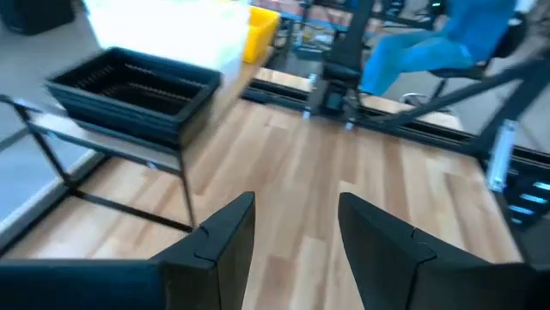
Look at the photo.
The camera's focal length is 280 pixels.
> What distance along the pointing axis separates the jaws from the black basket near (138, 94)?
0.283 meters
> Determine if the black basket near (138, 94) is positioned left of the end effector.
yes
